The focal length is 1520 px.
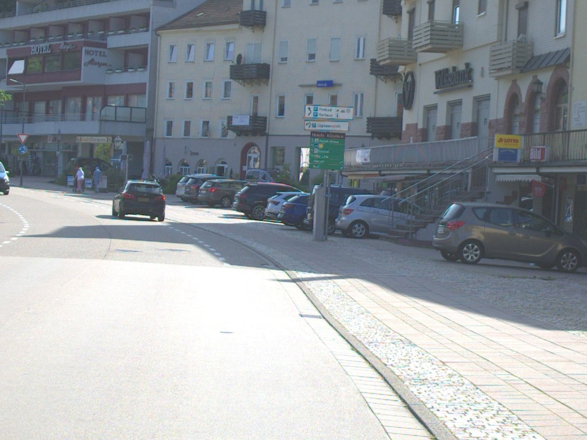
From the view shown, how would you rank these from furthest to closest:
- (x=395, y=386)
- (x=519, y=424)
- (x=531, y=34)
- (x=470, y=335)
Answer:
(x=531, y=34)
(x=470, y=335)
(x=395, y=386)
(x=519, y=424)

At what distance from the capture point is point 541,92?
54.1 metres

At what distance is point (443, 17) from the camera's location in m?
67.9

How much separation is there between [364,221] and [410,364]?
3761 centimetres

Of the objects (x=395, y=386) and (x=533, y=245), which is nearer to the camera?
(x=395, y=386)

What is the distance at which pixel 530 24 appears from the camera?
56.4m

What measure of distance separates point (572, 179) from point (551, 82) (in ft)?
19.8

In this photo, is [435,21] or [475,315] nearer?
[475,315]

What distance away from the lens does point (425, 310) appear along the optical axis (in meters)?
22.7

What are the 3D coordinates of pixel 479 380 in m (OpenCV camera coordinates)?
(1.64, 1.41, 13.41)

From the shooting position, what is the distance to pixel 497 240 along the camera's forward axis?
127 feet

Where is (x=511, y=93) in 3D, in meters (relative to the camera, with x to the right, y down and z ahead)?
(8.25, -4.78, 57.54)

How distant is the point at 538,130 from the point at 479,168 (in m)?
3.51

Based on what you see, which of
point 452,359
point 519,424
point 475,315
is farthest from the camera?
point 475,315

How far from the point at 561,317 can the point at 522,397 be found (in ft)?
30.9

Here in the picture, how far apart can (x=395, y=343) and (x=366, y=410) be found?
5.98 m

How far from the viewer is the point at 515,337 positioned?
18.4 m

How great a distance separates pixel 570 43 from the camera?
51.9 m

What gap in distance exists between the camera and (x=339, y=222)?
4871 centimetres

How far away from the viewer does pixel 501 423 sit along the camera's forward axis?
34.8ft

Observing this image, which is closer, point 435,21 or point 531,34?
point 531,34

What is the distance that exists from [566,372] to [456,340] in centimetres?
362

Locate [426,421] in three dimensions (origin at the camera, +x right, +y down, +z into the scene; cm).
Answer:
(95, 143, 1083)
